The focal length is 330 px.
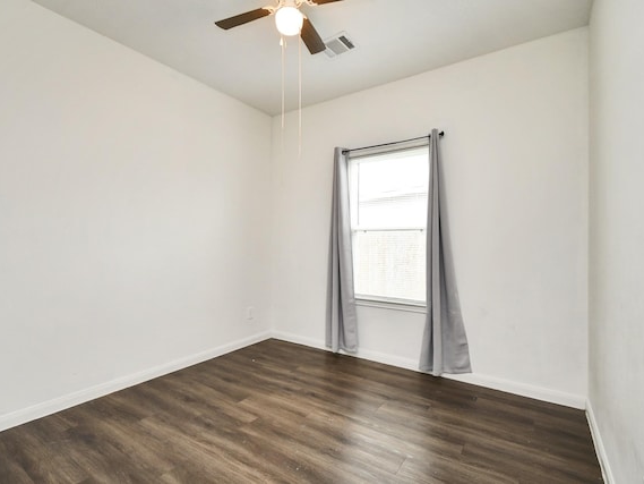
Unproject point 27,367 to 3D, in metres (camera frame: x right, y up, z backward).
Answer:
(-1.95, -0.83, -2.15)

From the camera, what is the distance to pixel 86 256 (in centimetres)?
244

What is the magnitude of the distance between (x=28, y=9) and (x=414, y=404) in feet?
12.4

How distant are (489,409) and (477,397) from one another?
20 centimetres

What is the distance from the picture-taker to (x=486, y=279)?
2.78 m

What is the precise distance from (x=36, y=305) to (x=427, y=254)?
2.97 m

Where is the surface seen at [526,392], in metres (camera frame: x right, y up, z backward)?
(1.58, -1.16, -2.59)

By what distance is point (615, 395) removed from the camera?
158 cm

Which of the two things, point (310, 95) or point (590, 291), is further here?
point (310, 95)

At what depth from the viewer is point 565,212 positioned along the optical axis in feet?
8.11

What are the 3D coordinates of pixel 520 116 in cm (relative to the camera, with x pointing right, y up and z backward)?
(156, 99, -265)

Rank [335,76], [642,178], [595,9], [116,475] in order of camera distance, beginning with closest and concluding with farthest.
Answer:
[642,178] < [116,475] < [595,9] < [335,76]

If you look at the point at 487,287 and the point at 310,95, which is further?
the point at 310,95

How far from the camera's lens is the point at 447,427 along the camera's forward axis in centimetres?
215

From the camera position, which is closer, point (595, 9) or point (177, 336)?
point (595, 9)

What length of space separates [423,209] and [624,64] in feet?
5.82

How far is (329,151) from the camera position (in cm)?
366

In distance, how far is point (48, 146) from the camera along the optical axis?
7.35 feet

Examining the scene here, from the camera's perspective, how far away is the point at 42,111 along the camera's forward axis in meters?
2.21

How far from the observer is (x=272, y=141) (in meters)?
4.16

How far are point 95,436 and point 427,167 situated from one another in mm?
3226

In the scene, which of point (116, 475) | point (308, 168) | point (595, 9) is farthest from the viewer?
point (308, 168)

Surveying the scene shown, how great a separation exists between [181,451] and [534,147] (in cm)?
318
